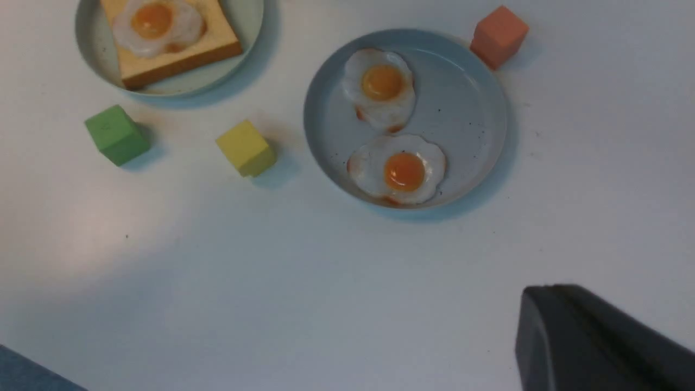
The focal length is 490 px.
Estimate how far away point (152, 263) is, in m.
0.433
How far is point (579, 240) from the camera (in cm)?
43.3
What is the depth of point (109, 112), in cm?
44.4
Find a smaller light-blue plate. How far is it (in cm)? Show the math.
Position in the image: (459, 114)
Edges: (304, 118), (507, 118)
Size in pixels = 507 - 304 = 203 px
True size ≈ 18.7 cm
Depth = focal length · true size / size in pixels = 490 · 18.7 / 203 = 45.1 cm
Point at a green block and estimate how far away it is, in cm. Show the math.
Position in the image: (121, 143)
Edges: (104, 111), (130, 159)
Size in pixels = √((130 - 104)² + (159 - 111)²) = 55 px
True size ≈ 4.8 cm
Depth = focal length · true size / size in pixels = 490 · 4.8 / 55 = 42.8 cm
